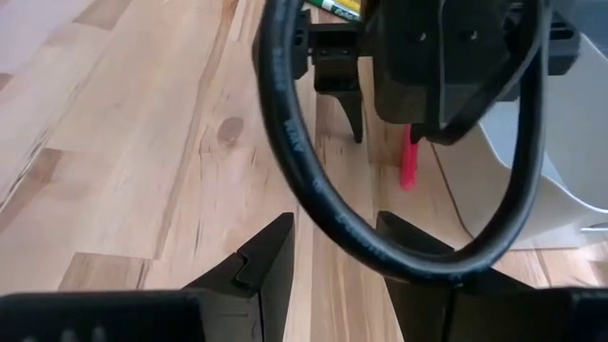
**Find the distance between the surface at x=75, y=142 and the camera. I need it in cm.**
19.9

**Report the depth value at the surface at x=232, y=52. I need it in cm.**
28.2

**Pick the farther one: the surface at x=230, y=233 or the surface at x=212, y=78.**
surface at x=212, y=78

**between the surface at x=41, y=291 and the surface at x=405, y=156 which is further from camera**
surface at x=405, y=156

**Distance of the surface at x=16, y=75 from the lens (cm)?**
21.6

